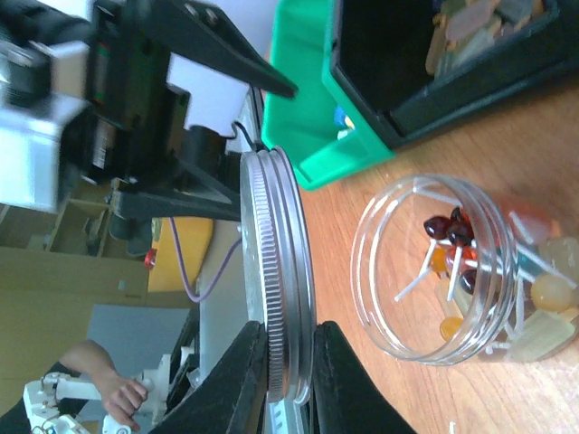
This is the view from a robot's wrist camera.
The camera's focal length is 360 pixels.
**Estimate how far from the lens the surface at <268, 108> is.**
about 32.1cm

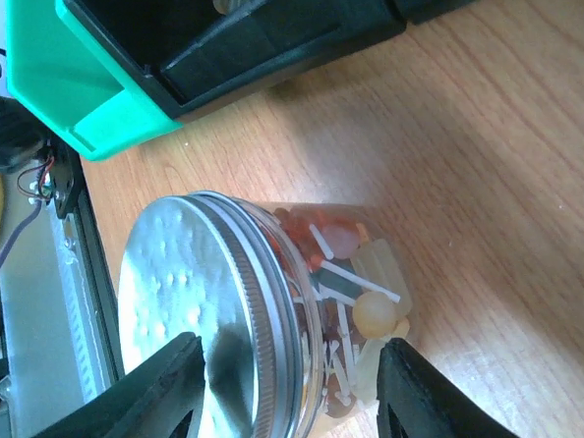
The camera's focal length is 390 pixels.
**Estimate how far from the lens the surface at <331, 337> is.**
about 10.4cm

